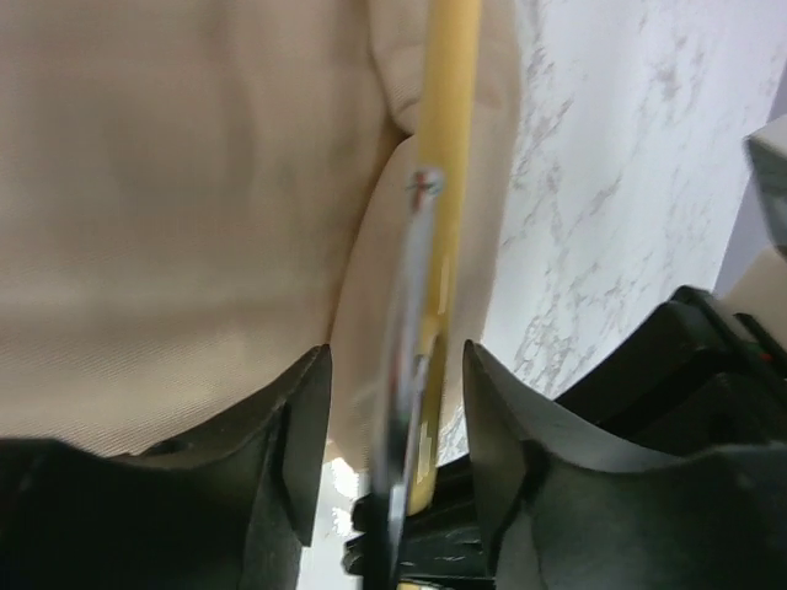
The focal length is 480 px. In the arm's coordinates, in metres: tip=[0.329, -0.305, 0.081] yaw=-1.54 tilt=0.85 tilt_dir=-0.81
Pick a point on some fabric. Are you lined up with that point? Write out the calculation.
Fabric: pixel (205, 162)
Spot straight below the gripper: (289, 298)
Error right in the image ≈ -0.027 m
Error up in the image ≈ 0.056 m
Image right, in the arm's axes = (cos(yaw), sin(yaw)) = (cos(-1.54), sin(-1.54)) = (0.031, -1.000)
Image up, in the arm's axes = (-sin(yaw), cos(yaw)) = (1.000, 0.031)
Move = error right × image right + error up × image up = -0.027 × (0.031, -1.000) + 0.056 × (1.000, 0.031) = (0.055, 0.029) m
Goal = tip + move = (0.329, -0.305) + (0.055, 0.029) = (0.384, -0.276) m
Distance to move = √(0.055² + 0.029²) = 0.062 m
Lined up (within 0.02 m)? 0.062 ≥ 0.02, so no
